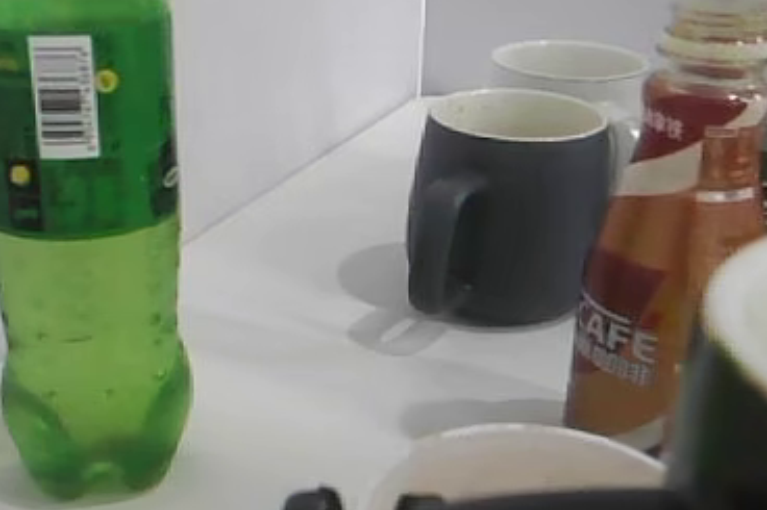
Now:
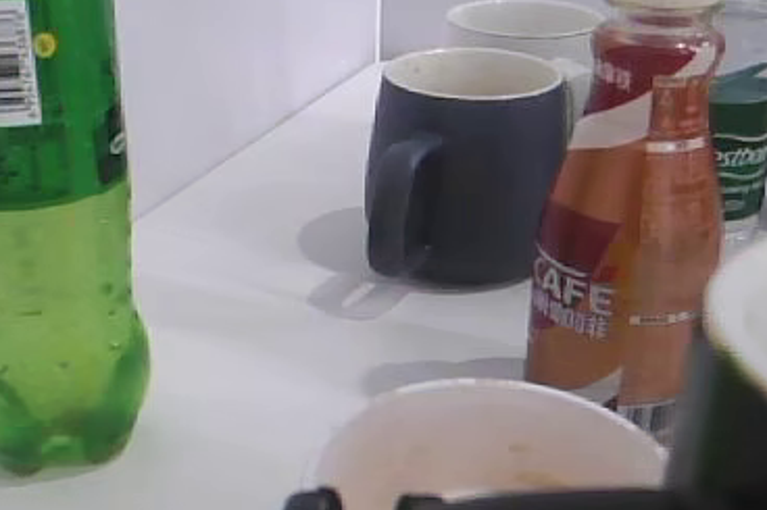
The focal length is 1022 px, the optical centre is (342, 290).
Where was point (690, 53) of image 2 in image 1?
[742, 104]
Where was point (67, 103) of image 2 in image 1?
[125, 137]
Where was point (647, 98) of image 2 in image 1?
[697, 148]
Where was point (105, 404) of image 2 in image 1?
[146, 432]
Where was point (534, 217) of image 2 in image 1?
[578, 261]
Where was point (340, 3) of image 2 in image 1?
[385, 39]
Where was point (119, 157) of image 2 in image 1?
[171, 190]
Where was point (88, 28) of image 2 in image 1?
[148, 65]
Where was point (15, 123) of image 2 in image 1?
[74, 156]
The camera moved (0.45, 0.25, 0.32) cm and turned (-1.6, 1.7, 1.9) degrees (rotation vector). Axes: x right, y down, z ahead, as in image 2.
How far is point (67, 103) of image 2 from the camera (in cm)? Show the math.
In image 1: (125, 137)
Lens distortion: small
Without the rotation = (125, 137) rotated by (1.6, -1.7, -1.9) degrees = (87, 114)
Parallax in x = 87 - 67 = 20 px
Pixels from centre = 87 - 342 = -255 px
Depth = (focal length * move right - pixels from centre * move ahead) / parallax = (1022 * 0.45 - (-255) * 0.32) / 20 = (459.9 - (-81.6)) / 20 = 541.5 / 20 = 27.1 cm
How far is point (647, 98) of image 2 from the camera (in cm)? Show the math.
In image 1: (697, 148)
Lens distortion: small
Without the rotation = (697, 148) rotated by (1.6, -1.7, -1.9) degrees = (660, 109)
Parallax in x = 660 - 647 = 13 px
Pixels from centre = 660 - 342 = 318 px
Depth = (focal length * move right - pixels from centre * move ahead) / parallax = (1022 * 0.45 - 318 * 0.32) / 13 = (459.9 - 101.76) / 13 = 358.14 / 13 = 27.5 cm
